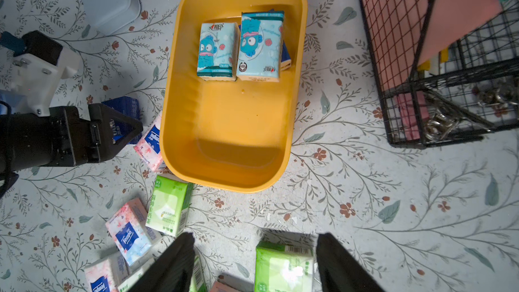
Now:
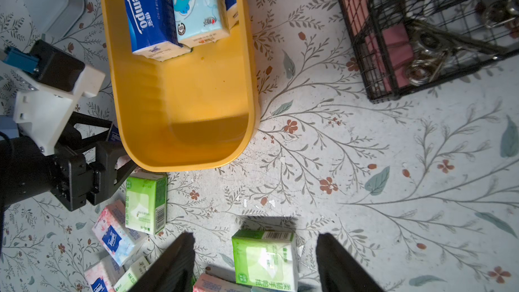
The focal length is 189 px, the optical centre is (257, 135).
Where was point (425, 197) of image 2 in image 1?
[426, 230]
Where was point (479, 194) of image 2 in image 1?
[468, 232]
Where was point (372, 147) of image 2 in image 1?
[388, 182]
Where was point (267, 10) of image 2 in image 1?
[312, 55]
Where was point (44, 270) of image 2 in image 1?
[26, 264]
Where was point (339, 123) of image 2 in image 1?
[362, 158]
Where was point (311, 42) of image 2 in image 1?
[346, 88]
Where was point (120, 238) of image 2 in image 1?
[136, 236]
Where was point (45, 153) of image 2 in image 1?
moved
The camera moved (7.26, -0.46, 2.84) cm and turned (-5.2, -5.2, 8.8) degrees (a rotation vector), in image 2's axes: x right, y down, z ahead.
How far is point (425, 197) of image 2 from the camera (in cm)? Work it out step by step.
Match in image 1: (426, 230)
Lens distortion: small, but non-square pixels can throw off triangulation
Estimated depth ≈ 19.4 cm
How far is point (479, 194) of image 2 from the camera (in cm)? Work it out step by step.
Match in image 1: (468, 232)
Lens distortion: small, but non-square pixels can throw off triangulation
Estimated depth ≈ 18.2 cm
